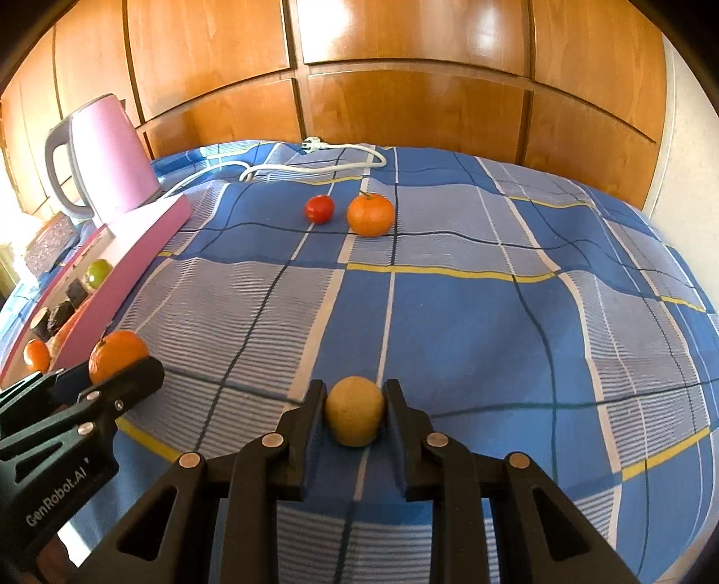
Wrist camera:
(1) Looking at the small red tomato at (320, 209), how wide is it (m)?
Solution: About 0.028 m, judging by the image.
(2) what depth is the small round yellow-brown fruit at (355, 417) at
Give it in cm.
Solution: The small round yellow-brown fruit at (355, 417) sits about 10.1 cm away.
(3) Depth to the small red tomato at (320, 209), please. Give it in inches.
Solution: I'd say 9.2 in.
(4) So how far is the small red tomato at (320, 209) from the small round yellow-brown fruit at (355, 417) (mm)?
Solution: About 191 mm.
